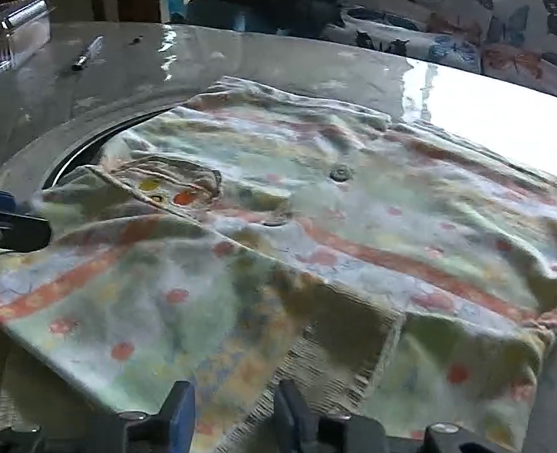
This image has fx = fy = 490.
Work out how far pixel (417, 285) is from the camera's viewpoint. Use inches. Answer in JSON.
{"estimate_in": 8.9}
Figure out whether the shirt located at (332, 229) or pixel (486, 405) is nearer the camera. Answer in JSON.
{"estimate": "pixel (486, 405)"}
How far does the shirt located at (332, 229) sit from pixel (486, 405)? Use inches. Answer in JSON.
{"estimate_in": 5.0}
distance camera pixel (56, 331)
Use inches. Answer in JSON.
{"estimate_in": 6.9}
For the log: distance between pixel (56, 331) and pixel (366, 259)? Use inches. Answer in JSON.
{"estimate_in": 5.9}
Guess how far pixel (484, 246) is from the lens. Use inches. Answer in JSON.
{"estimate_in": 9.9}
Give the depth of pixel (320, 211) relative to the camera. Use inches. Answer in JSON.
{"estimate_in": 10.9}
